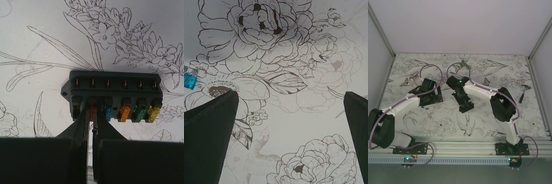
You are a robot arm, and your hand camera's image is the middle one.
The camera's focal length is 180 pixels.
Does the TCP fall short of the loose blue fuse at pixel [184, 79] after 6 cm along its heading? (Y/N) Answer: N
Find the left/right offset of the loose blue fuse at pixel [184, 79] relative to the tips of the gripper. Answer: 0.098 m left
